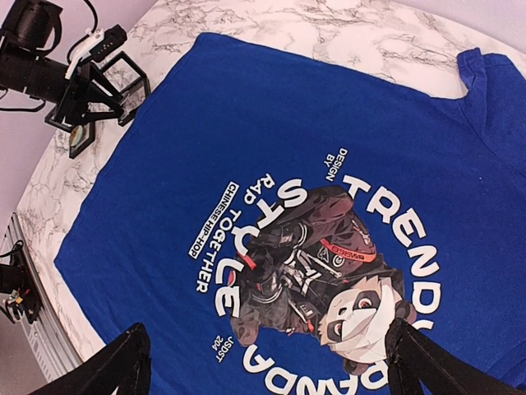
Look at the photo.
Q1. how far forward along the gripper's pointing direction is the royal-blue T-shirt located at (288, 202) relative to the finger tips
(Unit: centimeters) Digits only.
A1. 18.6

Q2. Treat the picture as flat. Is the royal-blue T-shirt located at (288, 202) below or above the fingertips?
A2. above

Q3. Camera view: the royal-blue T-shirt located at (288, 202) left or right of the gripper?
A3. right

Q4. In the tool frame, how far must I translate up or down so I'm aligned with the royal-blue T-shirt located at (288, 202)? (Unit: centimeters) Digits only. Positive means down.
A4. 3.4

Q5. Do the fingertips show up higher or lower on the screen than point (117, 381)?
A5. higher

